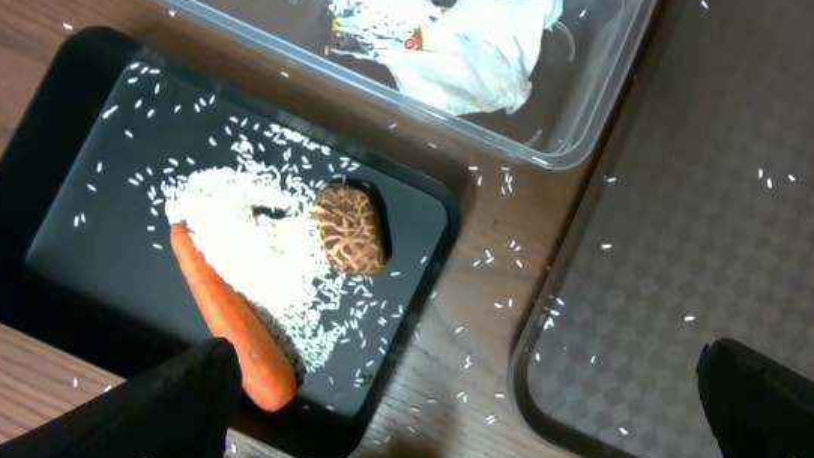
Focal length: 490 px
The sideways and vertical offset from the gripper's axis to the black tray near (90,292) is 26.1 cm left and 13.4 cm down.
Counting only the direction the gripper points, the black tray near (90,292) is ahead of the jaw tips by 19.4 cm.
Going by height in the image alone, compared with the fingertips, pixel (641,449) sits lower.
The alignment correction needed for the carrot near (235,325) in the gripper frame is 15.3 cm left and 14.0 cm down.
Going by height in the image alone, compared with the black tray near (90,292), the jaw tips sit lower.
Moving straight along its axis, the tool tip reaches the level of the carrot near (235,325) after 17.0 cm.
